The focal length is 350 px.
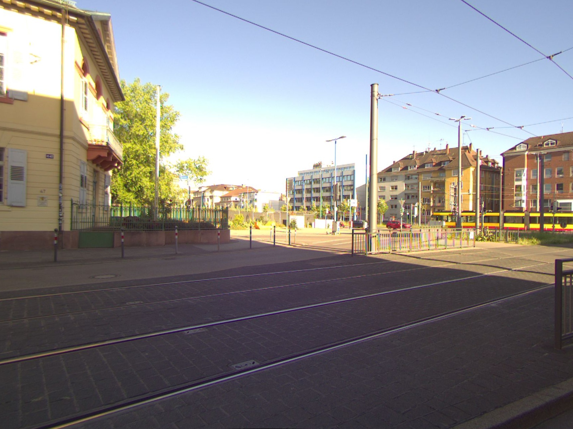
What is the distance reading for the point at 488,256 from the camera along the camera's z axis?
1348 cm

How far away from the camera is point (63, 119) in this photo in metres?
13.4

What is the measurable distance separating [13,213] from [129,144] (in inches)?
1551

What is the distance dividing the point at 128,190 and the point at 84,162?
40261mm

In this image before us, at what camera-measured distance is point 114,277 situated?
24.8ft

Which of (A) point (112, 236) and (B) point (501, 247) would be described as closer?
(A) point (112, 236)

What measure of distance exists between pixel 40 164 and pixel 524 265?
1695cm

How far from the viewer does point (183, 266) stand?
31.8 feet

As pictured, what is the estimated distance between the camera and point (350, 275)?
8.31 meters

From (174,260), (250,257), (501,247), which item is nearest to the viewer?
(174,260)

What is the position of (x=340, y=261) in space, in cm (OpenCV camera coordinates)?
(164, 138, 1095)

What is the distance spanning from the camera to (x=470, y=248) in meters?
16.3

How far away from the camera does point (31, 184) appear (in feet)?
42.1

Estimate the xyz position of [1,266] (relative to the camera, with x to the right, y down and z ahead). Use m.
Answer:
(-7.76, 1.37, 9.21)

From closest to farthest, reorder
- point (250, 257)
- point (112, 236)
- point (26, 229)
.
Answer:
point (250, 257), point (26, 229), point (112, 236)

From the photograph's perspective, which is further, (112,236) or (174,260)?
(112,236)

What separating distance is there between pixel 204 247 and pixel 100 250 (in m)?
4.02

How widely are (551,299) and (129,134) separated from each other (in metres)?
54.6

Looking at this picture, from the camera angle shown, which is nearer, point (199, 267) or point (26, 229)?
point (199, 267)

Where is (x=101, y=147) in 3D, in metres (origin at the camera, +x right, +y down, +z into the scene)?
(-8.64, -3.02, 16.02)

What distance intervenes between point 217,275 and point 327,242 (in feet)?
37.7

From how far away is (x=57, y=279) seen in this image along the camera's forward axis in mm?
7581

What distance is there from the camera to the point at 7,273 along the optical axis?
8045 millimetres
